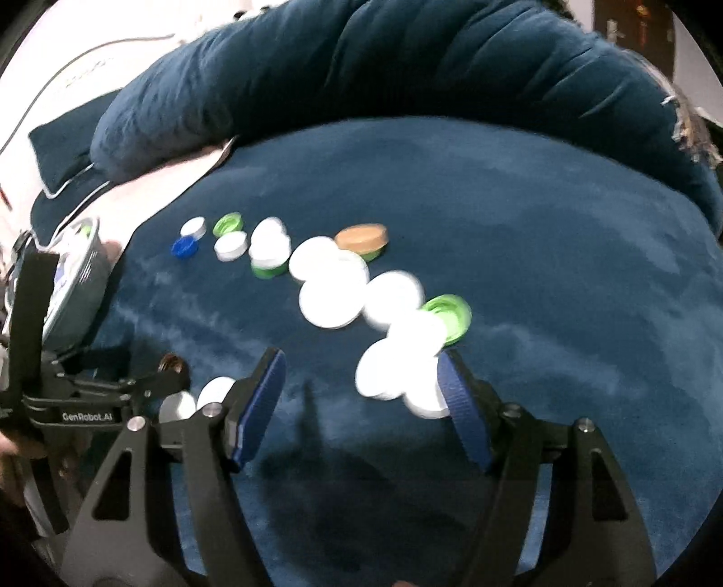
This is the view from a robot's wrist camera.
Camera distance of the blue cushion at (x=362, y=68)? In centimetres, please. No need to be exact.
roughly 34 centimetres
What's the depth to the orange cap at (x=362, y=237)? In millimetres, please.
roughly 200 millimetres
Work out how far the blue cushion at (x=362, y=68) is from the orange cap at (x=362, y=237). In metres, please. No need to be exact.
roughly 0.34 metres
